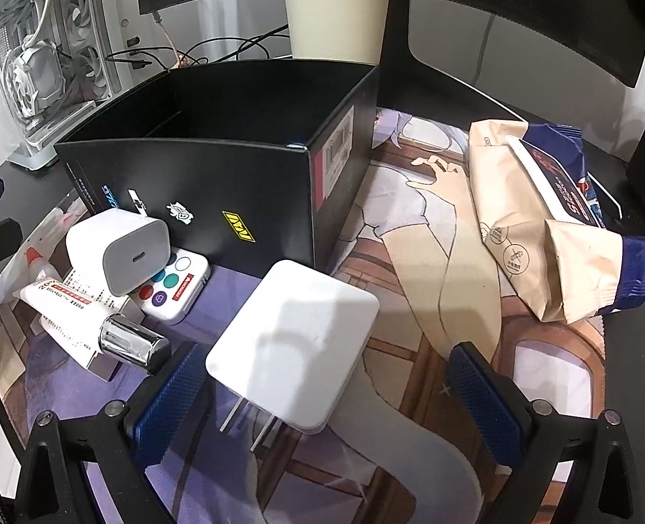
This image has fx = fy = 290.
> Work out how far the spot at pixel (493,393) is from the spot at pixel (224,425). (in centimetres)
Approx. 9.7 centimetres.
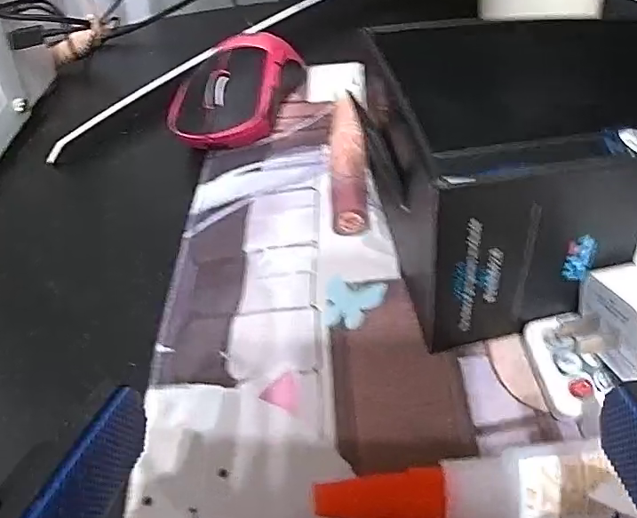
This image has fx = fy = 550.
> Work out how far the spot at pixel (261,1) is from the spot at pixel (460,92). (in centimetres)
Approx. 34.3 centimetres.
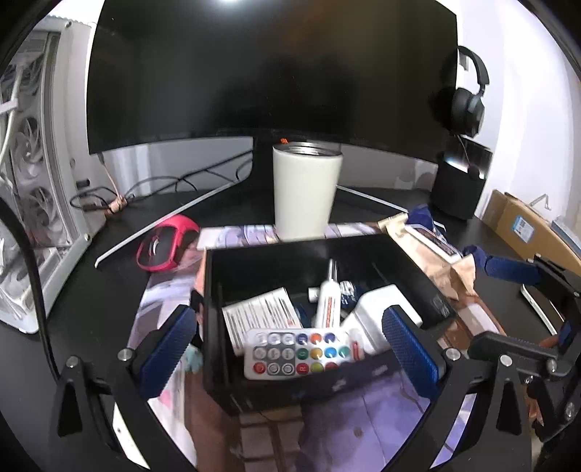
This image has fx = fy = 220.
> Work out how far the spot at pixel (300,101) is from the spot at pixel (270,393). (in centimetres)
Approx. 31.0 centimetres.
